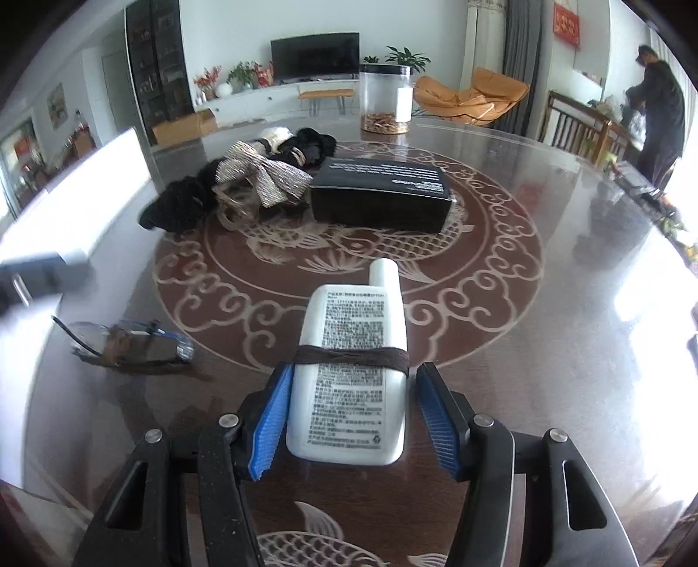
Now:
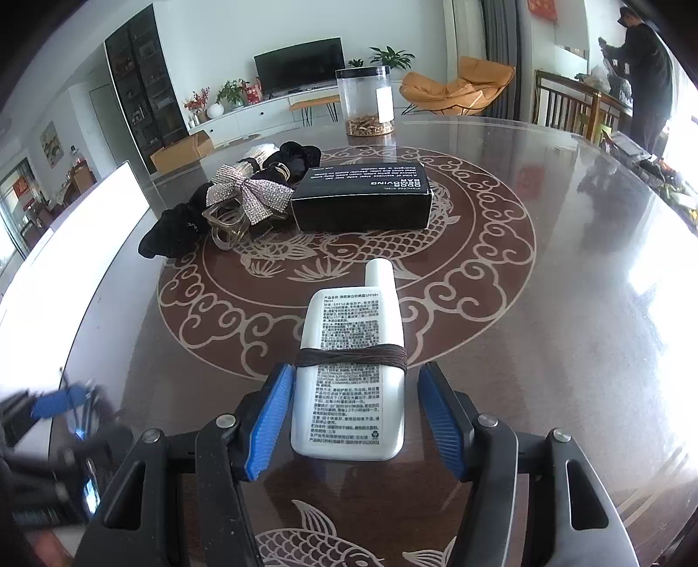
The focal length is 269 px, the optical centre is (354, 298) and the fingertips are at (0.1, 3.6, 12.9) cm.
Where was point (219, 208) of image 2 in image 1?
[230, 186]
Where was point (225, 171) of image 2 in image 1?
[241, 148]
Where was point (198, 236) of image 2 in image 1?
[203, 213]
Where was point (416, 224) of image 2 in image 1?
[432, 228]
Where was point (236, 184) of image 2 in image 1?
[252, 162]
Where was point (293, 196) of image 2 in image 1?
[312, 182]
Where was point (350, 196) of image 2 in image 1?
[373, 191]
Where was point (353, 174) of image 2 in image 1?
[374, 169]
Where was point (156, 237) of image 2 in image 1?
[159, 209]
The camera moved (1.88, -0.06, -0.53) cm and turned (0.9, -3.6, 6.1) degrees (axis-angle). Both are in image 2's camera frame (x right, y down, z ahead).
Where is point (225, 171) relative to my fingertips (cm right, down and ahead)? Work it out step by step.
Same point in image 1: (241, 148)
Lens distortion: significant, but it mostly cancels in the depth
Corrected for the turn = (241, 148) rotated by (-0.9, 3.6, -6.1) degrees = (247, 169)
Disparity in x = 247 − 225 = 22 px
Pixels from centre = 247 − 354 = -107 px
Depth = (focal length × move right − pixels from centre × move ahead) / disparity = (269 × 1.88 − (-107) × (-0.53)) / 22 = (505.72 − 56.71) / 22 = 449.01 / 22 = 20.4 cm
Right of the camera ≈ -11.7 cm
Down from the camera ≈ -11.5 cm
Offset = (right, down, depth) − fingertips = (-11.7, -11.5, 20.4) − (0.1, 3.6, 12.9) = (-11.8, -15.1, 7.5) cm
Between the fingers? no
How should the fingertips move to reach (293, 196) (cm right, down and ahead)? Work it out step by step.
Same point in image 1: (312, 182)
Lens distortion: small
Corrected for the turn = (312, 182) rotated by (-0.9, 3.6, -6.1) degrees = (318, 192)
Disparity in x = 318 − 293 = 25 px
Pixels from centre = 318 − 354 = -36 px
Depth = (focal length × move right − pixels from centre × move ahead) / disparity = (269 × 1.88 − (-36) × (-0.53)) / 25 = (505.72 − 19.08) / 25 = 486.64 / 25 = 19.5 cm
Right of the camera ≈ -4.7 cm
Down from the camera ≈ -8.0 cm
Offset = (right, down, depth) − fingertips = (-4.7, -8.0, 19.5) − (0.1, 3.6, 12.9) = (-4.8, -11.6, 6.6) cm
Between the fingers? no
